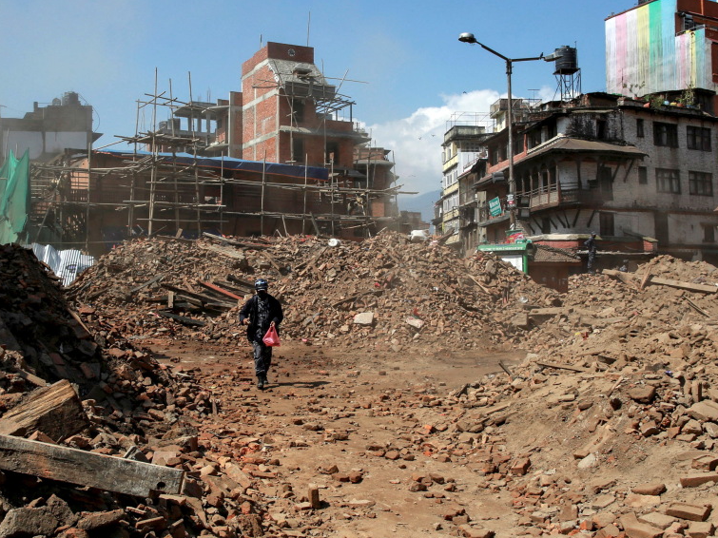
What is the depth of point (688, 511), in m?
4.88
